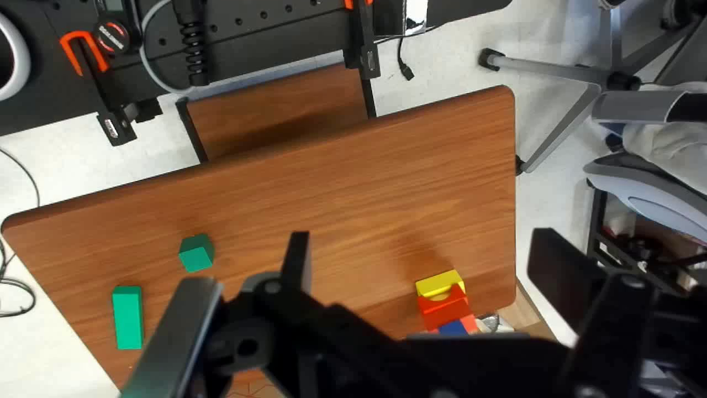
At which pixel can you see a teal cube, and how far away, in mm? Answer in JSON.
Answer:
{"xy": [196, 253], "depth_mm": 452}

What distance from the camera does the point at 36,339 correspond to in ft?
4.633

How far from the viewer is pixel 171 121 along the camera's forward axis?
1147 mm

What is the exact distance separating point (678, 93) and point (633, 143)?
153 millimetres

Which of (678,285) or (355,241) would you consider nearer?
(355,241)

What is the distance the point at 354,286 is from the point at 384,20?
344mm

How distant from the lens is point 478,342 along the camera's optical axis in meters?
0.092

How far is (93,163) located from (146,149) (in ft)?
0.512

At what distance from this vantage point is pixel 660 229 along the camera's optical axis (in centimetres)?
161.3

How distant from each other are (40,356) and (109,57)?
155.2 cm

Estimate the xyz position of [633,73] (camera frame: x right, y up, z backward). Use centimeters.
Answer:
(79.1, 36.0, -114.9)

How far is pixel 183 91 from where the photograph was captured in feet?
1.362

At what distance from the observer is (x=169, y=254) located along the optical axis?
0.487 meters

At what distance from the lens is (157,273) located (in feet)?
1.637

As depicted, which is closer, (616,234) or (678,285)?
(678,285)

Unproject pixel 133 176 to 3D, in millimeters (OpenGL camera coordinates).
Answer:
(-659, 70, -1209)

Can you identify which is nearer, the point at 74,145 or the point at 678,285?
the point at 74,145

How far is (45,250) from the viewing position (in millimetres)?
454
